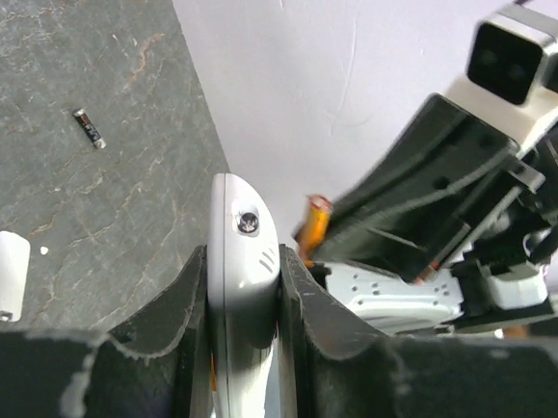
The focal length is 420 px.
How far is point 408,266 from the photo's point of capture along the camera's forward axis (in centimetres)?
25.6

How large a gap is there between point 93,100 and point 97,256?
0.533 feet

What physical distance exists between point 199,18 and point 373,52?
12.32 inches

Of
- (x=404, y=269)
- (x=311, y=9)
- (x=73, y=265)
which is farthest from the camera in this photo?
(x=311, y=9)

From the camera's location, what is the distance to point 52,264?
1.021 ft

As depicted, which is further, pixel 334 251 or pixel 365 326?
pixel 334 251

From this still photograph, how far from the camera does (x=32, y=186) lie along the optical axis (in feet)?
1.01

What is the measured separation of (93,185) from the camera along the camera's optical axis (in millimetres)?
380

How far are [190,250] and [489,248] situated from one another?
1.131ft

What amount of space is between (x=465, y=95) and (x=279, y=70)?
53.0 centimetres

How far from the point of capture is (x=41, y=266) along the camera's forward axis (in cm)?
30.0

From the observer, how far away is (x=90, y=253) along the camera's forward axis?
1.161ft

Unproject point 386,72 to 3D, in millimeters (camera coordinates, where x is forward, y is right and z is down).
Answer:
(720, 184, -234)

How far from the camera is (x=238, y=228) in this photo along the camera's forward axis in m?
0.10

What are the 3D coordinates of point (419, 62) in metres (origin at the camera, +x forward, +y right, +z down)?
(0.706, 0.235, -0.247)

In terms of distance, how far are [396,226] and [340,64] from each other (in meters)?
0.55

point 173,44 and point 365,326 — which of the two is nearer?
point 365,326

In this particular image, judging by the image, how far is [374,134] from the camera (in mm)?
754

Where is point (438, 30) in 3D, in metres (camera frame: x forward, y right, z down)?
(0.687, 0.259, -0.292)

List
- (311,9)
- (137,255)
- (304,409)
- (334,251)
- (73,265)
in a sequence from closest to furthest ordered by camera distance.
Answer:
(304,409)
(334,251)
(73,265)
(137,255)
(311,9)

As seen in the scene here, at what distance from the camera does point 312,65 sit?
732 millimetres

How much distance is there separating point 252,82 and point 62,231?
51.1cm

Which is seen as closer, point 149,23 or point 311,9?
point 149,23
